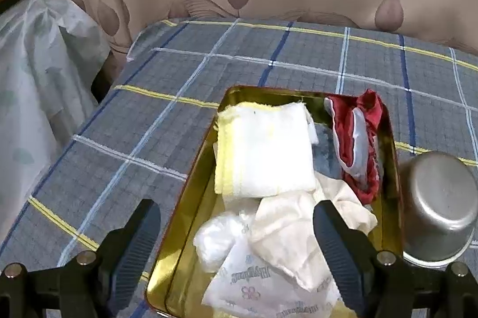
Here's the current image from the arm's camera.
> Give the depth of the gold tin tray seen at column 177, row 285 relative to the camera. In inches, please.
7.8
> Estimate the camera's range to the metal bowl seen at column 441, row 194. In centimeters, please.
18.7
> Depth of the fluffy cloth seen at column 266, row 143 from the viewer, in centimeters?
19.2
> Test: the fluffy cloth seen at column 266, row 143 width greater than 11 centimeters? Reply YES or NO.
NO
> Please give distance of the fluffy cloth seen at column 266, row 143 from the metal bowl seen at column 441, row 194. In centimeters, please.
16.9
